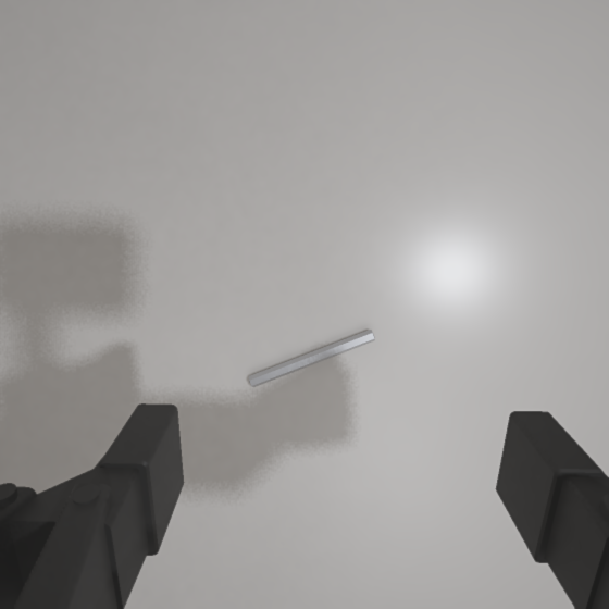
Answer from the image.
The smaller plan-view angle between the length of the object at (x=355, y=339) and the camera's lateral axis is 21°.
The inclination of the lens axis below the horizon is 86°.
